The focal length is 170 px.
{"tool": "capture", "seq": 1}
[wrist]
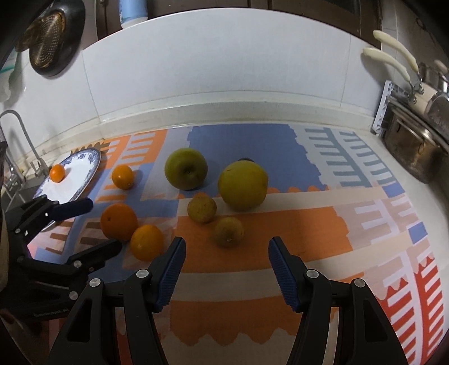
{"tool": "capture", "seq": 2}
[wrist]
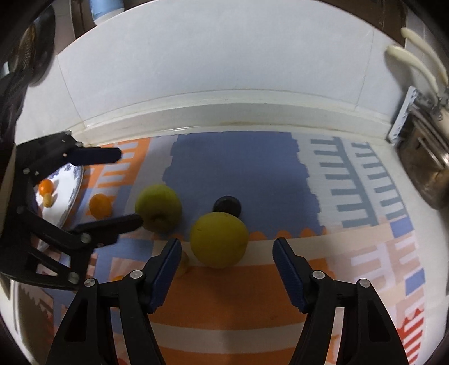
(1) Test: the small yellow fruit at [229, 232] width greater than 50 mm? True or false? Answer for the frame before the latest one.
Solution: False.
